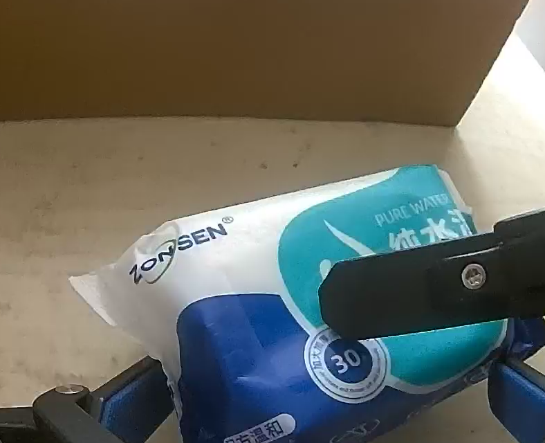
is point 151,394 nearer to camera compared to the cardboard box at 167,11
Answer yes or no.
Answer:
yes
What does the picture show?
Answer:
A robot gripper's black fingers are around a white, blue and teal soft pack labelled ZONSEN.
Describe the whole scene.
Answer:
A soft plastic pack in white, dark blue and teal lies on a pale beige surface, with black gripper fingers around it. A plain brown, cardboard-like panel runs across the top of the view.
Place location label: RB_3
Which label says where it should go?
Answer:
RB_3
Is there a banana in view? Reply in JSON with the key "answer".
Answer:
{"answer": "no"}
